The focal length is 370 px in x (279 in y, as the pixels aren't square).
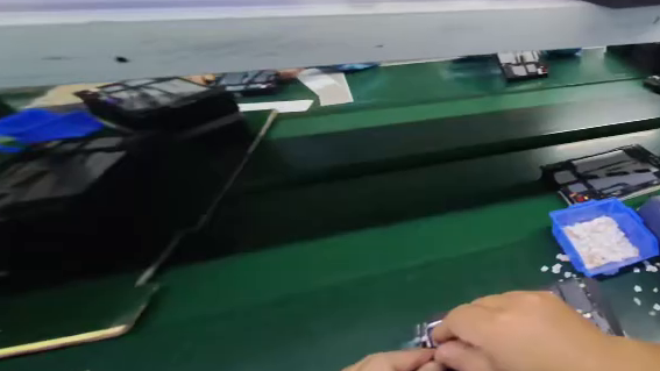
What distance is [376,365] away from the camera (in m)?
0.279

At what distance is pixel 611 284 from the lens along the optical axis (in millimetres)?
442

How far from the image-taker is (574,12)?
25.3 centimetres

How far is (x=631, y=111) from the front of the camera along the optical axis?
2.407 ft

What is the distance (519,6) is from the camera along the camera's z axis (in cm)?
26.4

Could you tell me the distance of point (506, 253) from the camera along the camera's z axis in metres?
0.538

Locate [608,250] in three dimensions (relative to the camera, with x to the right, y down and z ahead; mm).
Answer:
(380, 148, 474)

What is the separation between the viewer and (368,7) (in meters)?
0.294

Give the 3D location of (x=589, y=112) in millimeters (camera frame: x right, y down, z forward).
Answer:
(586, -238, 779)

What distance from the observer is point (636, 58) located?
3.211 ft

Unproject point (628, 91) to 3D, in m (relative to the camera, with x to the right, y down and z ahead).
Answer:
(0.757, -0.348, 0.810)

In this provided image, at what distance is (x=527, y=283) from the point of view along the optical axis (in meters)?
0.501

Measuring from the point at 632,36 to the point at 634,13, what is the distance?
34 millimetres
